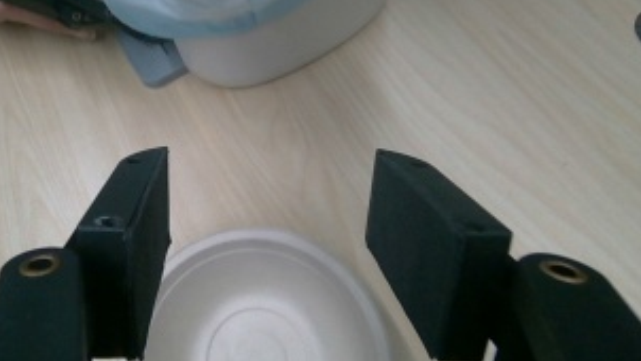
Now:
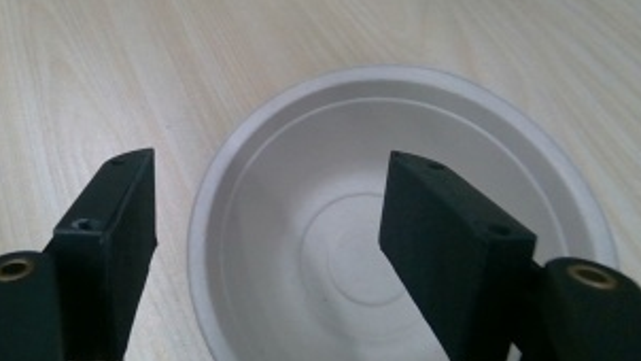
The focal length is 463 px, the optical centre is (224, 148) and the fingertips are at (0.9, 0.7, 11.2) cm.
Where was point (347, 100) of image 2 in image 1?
[249, 244]
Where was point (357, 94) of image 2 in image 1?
[257, 238]
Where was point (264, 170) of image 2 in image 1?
[183, 292]
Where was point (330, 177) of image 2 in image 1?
[231, 295]
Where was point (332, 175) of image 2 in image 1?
[233, 294]
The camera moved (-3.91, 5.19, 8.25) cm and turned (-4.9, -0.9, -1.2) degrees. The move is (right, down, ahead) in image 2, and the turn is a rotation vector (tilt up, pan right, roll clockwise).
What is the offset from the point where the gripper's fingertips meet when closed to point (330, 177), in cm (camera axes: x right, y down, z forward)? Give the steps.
In image 1: (231, 295)
Lens distortion: small
Without the rotation = (231, 295) rotated by (4.9, 0.9, 1.2) degrees = (235, 253)
Shift in x = 235 - 330 = -95 px
Pixels from centre = 235 - 224 = 11 px
Depth = (focal length * move right - pixels from centre * move ahead) / shift = (463 * (-3.91) - 11 * 8.25) / (-95) = (-1810.33 - 90.75) / (-95) = -1901.08 / (-95) = 20.0 cm
Right of the camera = (x - centre x) * depth / focal length = (330 - 224) * 20.0 / 463 = 4.6 cm
Down from the camera = (y - centre y) * depth / focal length = (177 - 148) * 20.0 / 463 = 1.3 cm
From the fingertips = (right, down, depth) - fingertips = (4.6, 1.3, 20.0) - (0.9, 0.7, 11.2) = (3.7, 0.6, 8.8) cm
Would the fingertips close on that exact spot? no
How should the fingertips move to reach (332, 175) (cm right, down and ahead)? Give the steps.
In image 1: (233, 294)
Lens distortion: small
Without the rotation = (233, 294) rotated by (4.9, 0.9, 1.2) degrees = (237, 252)
Shift in x = 237 - 332 = -95 px
Pixels from centre = 237 - 224 = 13 px
Depth = (focal length * move right - pixels from centre * move ahead) / shift = (463 * (-3.91) - 13 * 8.25) / (-95) = (-1810.33 - 107.25) / (-95) = -1917.58 / (-95) = 20.2 cm
Right of the camera = (x - centre x) * depth / focal length = (332 - 224) * 20.2 / 463 = 4.7 cm
Down from the camera = (y - centre y) * depth / focal length = (175 - 148) * 20.2 / 463 = 1.2 cm
From the fingertips = (right, down, depth) - fingertips = (4.7, 1.2, 20.2) - (0.9, 0.7, 11.2) = (3.8, 0.5, 9.0) cm
Would the fingertips close on that exact spot? no
